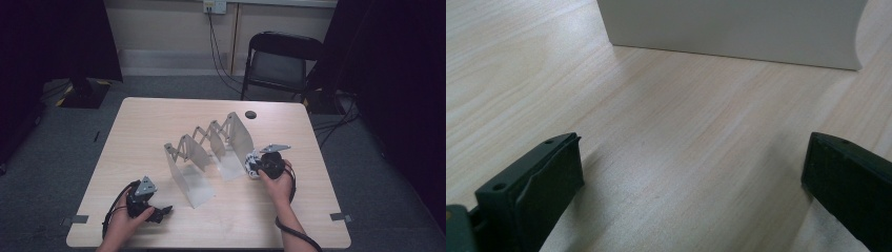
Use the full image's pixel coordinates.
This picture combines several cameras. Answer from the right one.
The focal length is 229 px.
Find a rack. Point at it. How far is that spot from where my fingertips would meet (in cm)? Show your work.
Where the fingertips would meet: pixel (688, 141), depth: about 11.4 cm
Rack: pixel (732, 32), depth: about 11.7 cm
Forward = object depth - fingertip depth = 11.7 - 11.4 = 0.3 cm
Right of the fingertips: about 2.3 cm
Down from the fingertips: about -5.6 cm
Distance = sqrt(forward^2 + right^2 + down^2) = sqrt(0.3^2 + 2.3^2 + (-5.6)^2) = 6.1 cm
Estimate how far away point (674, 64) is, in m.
0.128
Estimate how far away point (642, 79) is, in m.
0.124
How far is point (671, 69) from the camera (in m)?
0.127
